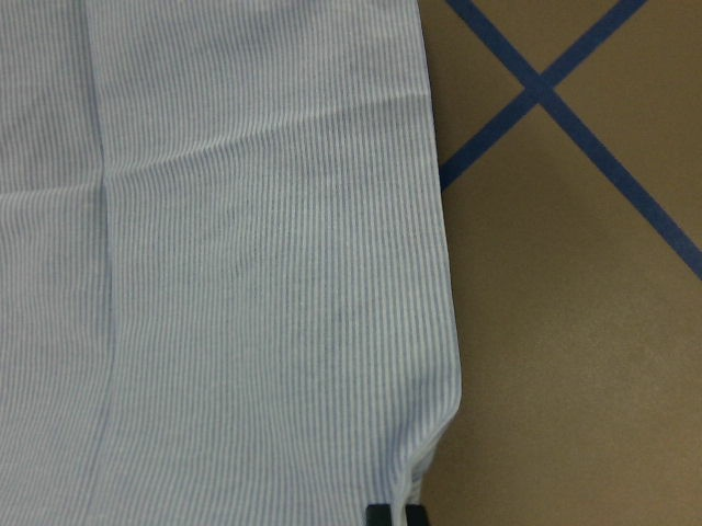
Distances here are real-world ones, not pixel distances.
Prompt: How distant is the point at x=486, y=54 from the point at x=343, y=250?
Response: 13.0 cm.

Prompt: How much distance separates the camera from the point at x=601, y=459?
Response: 25.3 cm.

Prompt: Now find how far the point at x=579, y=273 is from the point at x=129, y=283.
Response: 22.5 cm.

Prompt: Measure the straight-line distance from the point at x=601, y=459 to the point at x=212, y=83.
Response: 27.3 cm.

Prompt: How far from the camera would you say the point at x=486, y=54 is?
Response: 26.4 cm.

